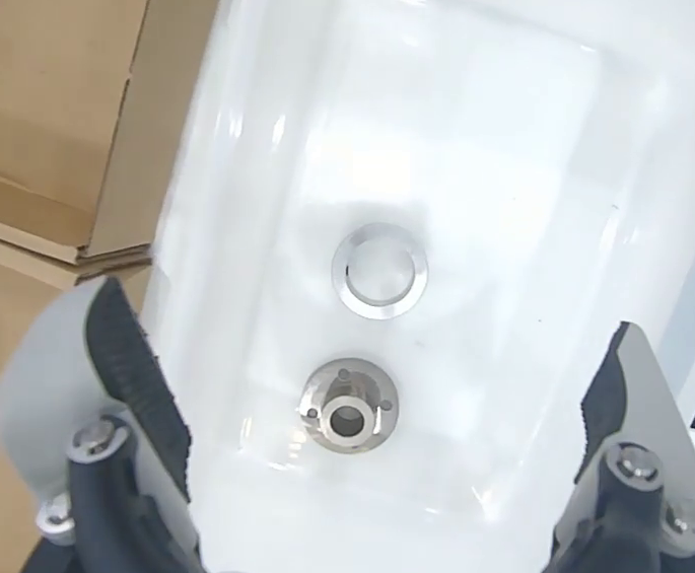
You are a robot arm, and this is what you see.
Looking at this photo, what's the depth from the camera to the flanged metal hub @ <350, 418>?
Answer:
about 26.0 cm
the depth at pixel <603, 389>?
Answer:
about 10.2 cm
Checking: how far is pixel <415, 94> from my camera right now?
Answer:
about 25.1 cm
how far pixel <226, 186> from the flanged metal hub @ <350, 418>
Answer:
about 14.2 cm
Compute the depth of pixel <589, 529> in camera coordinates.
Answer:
about 7.3 cm
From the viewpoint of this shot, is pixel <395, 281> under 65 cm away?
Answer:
yes
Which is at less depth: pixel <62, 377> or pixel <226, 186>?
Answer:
pixel <62, 377>
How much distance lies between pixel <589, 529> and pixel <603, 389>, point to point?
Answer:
about 3.8 cm
